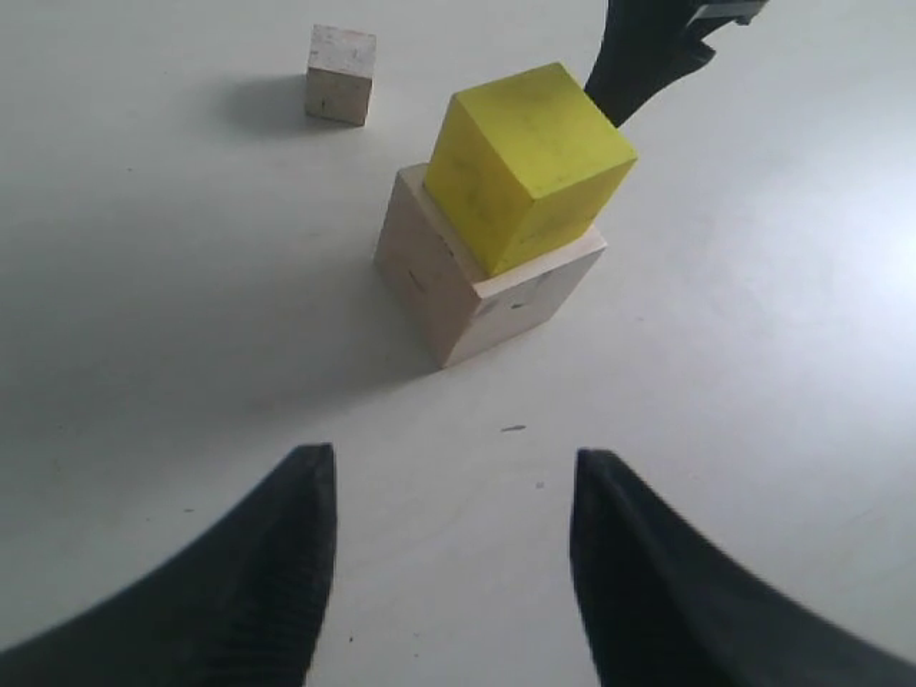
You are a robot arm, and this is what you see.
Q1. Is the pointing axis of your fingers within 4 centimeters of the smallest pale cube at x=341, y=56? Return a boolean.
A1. false

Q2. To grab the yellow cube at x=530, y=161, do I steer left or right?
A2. right

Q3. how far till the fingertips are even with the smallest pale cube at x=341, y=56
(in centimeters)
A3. 35.2 centimeters

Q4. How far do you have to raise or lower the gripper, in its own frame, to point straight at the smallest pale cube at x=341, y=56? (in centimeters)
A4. up by 6.6 centimeters

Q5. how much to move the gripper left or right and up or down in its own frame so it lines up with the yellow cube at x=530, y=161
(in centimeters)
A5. right by 2.8 centimeters; up by 2.9 centimeters

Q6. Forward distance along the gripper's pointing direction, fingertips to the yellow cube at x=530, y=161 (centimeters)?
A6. 18.3 centimeters

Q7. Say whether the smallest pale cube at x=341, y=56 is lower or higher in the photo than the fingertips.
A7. higher

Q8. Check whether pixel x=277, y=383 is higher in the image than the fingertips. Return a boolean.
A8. true

